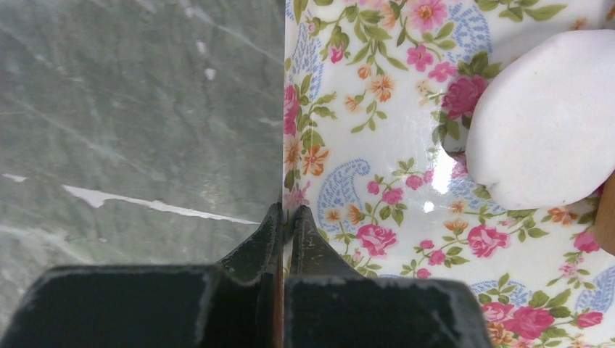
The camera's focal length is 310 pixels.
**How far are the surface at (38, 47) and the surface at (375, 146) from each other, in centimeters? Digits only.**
15

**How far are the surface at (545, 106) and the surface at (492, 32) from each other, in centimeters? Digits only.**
3

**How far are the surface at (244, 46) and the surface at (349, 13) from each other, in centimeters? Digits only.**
4

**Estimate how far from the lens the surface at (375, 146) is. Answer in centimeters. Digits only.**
14

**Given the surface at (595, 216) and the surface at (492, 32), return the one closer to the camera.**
surface at (492, 32)

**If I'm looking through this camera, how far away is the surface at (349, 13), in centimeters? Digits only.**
12

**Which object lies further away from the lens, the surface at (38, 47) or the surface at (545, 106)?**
surface at (38, 47)

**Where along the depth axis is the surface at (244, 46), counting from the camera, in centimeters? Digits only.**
13

